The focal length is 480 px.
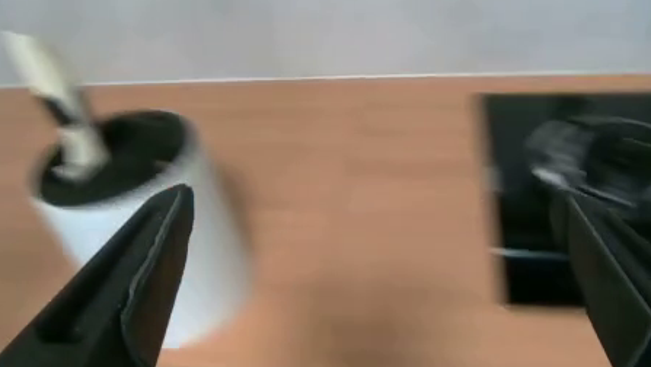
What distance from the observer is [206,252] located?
48.6 cm

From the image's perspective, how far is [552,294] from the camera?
47.9cm

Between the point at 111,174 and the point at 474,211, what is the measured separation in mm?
407

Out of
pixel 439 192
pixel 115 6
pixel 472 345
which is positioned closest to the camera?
pixel 472 345

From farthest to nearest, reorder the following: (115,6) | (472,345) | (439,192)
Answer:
(115,6) > (439,192) > (472,345)

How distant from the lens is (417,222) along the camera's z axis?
1.899 feet

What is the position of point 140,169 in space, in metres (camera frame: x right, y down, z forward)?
(-0.154, -0.011, 0.401)

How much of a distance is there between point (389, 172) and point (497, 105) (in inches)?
8.99

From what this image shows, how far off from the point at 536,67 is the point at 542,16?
3.52 inches

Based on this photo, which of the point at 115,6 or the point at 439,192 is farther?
the point at 115,6

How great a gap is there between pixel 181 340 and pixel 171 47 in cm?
58.7

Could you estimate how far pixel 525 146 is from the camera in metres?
0.660

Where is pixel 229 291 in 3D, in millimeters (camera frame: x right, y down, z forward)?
(-103, 117, 508)

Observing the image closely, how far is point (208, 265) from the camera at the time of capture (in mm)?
490

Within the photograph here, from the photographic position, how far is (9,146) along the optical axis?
815 millimetres

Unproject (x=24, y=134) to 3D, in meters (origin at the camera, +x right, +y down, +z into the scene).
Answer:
(-0.521, -0.083, 0.840)

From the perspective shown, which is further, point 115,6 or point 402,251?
point 115,6

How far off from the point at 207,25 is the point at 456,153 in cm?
48.6

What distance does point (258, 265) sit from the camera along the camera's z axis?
0.553 metres

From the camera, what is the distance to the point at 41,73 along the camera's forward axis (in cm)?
36.2

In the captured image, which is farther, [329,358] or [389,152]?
[389,152]

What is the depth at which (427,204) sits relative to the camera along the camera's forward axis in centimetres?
59.9

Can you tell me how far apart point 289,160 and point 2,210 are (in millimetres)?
415
